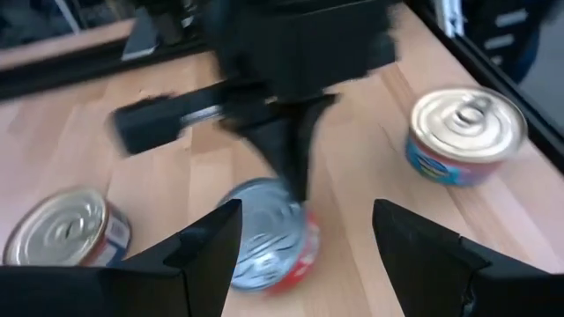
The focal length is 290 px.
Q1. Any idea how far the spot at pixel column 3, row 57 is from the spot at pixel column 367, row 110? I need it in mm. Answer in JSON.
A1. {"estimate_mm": 690}

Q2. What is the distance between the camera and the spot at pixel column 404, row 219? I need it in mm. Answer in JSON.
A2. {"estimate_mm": 84}

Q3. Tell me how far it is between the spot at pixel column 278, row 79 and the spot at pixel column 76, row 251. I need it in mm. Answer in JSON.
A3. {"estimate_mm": 223}

